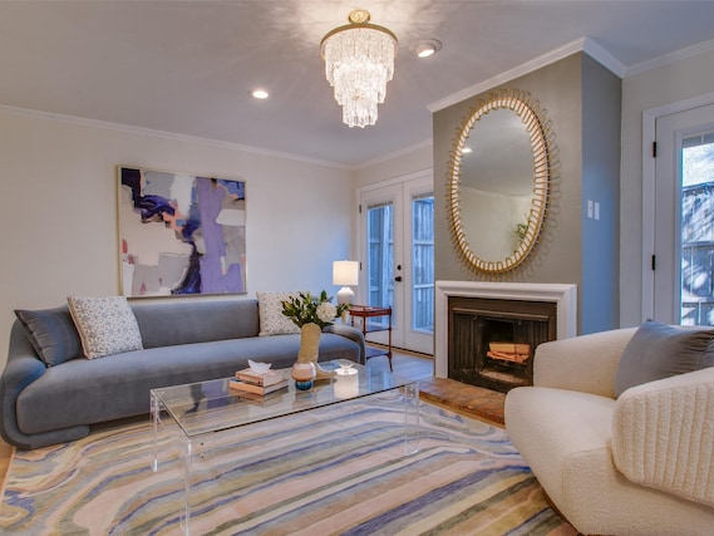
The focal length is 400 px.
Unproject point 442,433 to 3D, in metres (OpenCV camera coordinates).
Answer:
(0.51, 0.99, 2.42)

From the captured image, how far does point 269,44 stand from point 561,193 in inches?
81.1

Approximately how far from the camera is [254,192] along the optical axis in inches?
179

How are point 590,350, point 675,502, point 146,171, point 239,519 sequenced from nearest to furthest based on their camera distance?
point 675,502, point 239,519, point 590,350, point 146,171

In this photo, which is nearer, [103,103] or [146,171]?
[103,103]

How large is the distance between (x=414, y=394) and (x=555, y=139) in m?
1.88

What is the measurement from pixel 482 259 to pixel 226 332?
88.0 inches

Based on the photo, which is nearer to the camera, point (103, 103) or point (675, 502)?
point (675, 502)

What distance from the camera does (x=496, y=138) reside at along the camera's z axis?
2987 mm

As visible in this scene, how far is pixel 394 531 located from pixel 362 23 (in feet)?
7.82

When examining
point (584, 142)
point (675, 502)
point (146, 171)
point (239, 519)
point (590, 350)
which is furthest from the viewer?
point (146, 171)

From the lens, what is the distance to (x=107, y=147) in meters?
3.68

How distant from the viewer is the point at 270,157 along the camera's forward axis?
470 cm

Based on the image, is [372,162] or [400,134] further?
[372,162]

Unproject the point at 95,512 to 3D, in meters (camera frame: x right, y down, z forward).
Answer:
(-1.08, 1.01, 1.64)

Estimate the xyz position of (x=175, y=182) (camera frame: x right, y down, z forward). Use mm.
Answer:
(-1828, -855, 3982)

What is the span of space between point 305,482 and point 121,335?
6.12 feet

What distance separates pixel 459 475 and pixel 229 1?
2.61 metres

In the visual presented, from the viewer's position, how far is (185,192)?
4.04 m

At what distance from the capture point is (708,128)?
8.45 ft

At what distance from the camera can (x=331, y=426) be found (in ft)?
8.36

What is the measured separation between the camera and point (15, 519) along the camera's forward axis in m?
1.60

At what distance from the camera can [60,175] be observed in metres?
3.47
